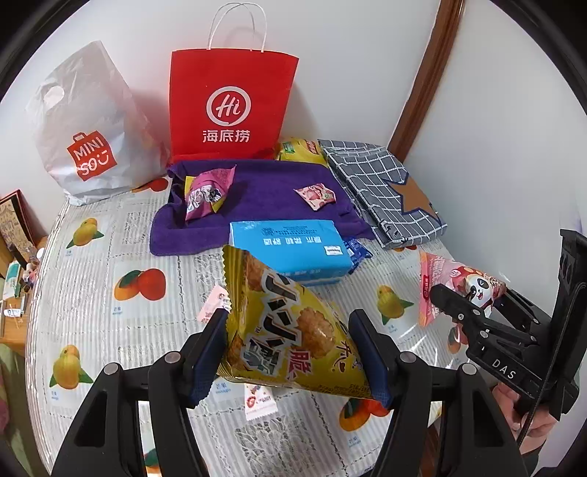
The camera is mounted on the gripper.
How much distance separates the camera from the yellow cracker bag @ (290, 330), in centimeters? Leave out the unit.
8.1
What's the as-the-crow-flies distance from the yellow cracker bag @ (290, 330) to point (338, 186), in centimeters? Leave out the unit.
42.5
Between point (357, 208) and point (231, 419), what's closest to the camera?
point (231, 419)
Does the gap between the lens and point (338, 186) exceed 100 centimeters? True or false?
false
How far away from the viewer does point (462, 230) sit, in centimeters? Leave out the unit.
52.7
Looking at this photo, is point (318, 203) or point (296, 117) farther from where the picture was taken?
point (296, 117)
Checking: how far is point (146, 379) from my camera right now, in centimeters? Leave out the unit.
6.2
What's the distance between point (146, 379) and point (318, 203), in centimeters? Leave out the unit.
40.7
